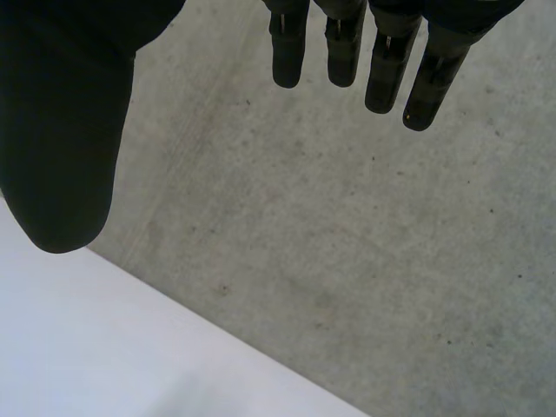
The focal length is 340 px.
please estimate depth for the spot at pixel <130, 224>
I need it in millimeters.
about 708 mm
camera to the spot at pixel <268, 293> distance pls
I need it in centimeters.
about 68.9 cm
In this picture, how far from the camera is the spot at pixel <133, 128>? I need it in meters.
about 0.694 m
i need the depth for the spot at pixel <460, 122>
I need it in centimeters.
about 62.3 cm
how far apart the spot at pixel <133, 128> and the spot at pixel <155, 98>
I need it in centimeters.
about 7.5 cm
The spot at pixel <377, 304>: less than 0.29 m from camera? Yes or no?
no
